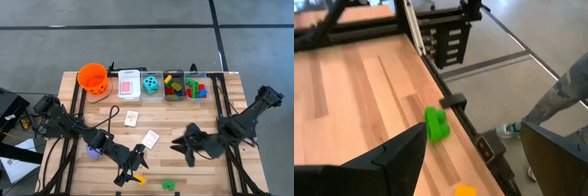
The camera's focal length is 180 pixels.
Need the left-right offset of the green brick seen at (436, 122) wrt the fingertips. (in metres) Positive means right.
-0.056

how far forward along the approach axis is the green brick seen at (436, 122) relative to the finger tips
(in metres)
0.201

